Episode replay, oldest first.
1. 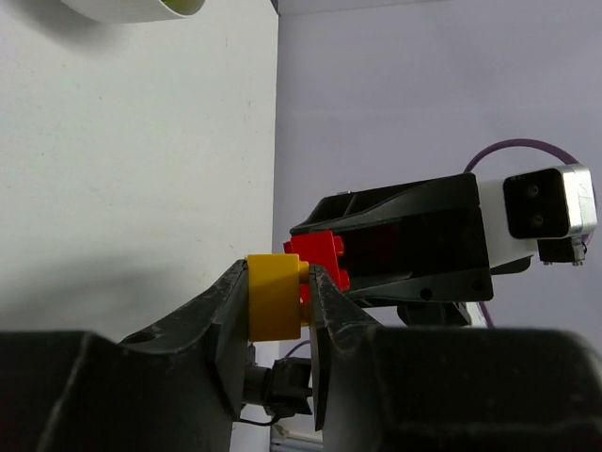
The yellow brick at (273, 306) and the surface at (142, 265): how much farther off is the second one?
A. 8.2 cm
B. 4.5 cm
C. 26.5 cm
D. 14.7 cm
C
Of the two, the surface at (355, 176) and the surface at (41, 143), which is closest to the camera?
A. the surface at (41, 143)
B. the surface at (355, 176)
A
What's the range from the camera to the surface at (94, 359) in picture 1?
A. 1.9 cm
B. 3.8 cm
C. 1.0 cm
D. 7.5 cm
B
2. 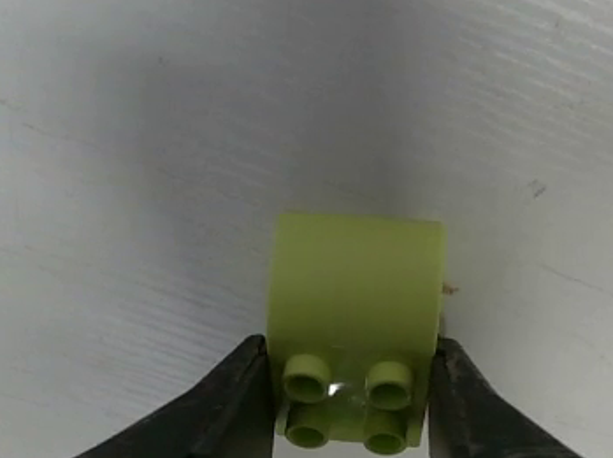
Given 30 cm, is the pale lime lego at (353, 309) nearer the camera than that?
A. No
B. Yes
B
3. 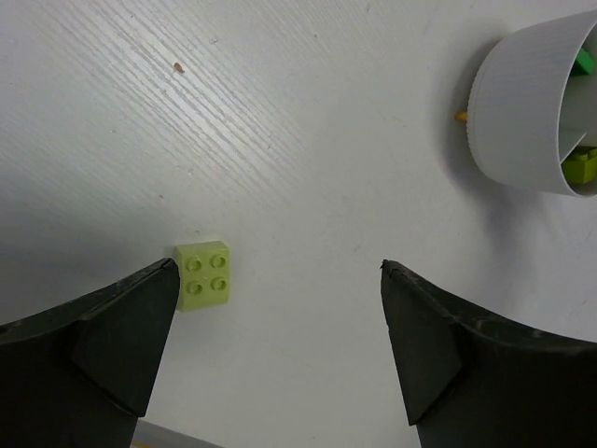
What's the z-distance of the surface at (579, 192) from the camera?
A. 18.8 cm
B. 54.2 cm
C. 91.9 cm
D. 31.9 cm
D
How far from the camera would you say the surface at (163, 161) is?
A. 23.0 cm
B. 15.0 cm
A
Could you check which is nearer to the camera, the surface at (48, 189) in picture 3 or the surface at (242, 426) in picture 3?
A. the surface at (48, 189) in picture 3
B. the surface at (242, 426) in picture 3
A
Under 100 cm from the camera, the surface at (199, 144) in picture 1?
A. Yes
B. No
A
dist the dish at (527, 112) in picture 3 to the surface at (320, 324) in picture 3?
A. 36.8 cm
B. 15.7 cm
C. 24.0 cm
C
